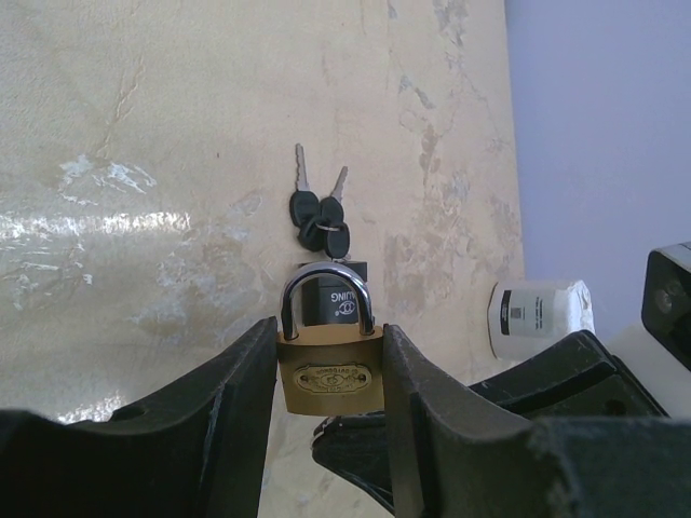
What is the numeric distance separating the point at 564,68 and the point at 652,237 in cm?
30.3

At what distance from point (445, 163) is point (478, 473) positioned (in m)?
0.484

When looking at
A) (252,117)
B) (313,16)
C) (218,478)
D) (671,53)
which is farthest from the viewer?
(671,53)

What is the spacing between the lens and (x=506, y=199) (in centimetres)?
64.7

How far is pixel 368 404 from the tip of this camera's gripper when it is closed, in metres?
0.030

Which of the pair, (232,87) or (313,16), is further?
(313,16)

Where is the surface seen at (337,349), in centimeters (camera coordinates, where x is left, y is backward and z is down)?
(0.5, -14.2, 2.9)

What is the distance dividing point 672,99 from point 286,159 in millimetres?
602

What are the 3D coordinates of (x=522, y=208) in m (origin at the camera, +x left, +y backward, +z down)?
(-0.300, -0.742, -0.095)

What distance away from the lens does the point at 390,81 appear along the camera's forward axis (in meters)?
0.415

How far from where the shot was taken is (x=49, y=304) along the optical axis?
195mm

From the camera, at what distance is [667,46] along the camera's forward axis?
59.3cm

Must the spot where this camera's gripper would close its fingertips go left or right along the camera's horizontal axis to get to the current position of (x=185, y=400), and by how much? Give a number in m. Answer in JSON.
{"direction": "left", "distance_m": 0.024}

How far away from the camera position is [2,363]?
0.596 feet

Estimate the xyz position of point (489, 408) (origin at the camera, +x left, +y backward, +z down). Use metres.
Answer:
(-0.025, -0.077, 0.027)

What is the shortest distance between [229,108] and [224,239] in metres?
0.086

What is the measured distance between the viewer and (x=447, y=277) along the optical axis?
49.3cm

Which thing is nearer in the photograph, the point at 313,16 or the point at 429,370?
the point at 429,370

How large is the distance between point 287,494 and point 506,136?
1.917ft

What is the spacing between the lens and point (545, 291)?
1.754 feet

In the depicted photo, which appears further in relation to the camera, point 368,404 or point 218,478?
point 368,404

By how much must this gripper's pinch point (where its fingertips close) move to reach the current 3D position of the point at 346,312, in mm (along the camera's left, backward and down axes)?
(-3, -163, 13)

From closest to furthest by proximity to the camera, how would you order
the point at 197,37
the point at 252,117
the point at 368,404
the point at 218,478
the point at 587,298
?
the point at 218,478, the point at 368,404, the point at 197,37, the point at 252,117, the point at 587,298

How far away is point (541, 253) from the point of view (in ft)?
2.391

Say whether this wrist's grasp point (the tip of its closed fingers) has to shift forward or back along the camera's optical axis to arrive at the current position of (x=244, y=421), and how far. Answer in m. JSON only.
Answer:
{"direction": "back", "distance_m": 0.057}

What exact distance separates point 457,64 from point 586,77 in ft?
0.896

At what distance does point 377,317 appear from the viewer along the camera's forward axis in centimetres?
38.8
